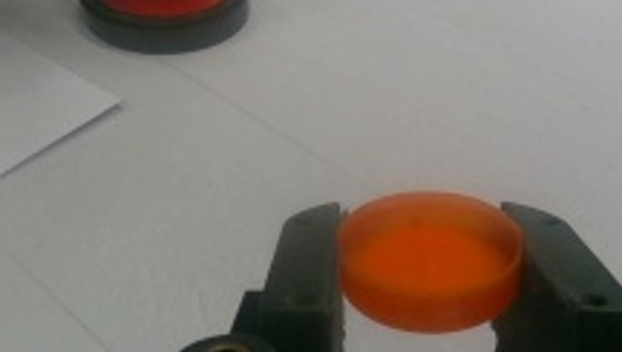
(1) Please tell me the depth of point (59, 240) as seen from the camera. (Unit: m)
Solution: It's about 0.186 meters away.
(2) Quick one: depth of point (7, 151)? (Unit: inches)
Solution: It's 8.4 inches away.
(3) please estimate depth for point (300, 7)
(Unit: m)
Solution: Its depth is about 0.287 meters.
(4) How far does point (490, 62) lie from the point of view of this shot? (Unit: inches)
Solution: Maybe 10.3 inches.
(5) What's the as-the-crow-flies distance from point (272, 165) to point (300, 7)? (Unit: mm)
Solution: ~105 millimeters
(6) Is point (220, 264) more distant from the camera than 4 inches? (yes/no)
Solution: Yes
